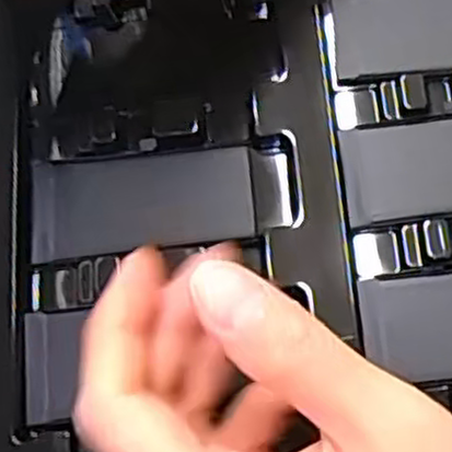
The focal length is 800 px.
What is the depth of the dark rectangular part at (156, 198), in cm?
28.2
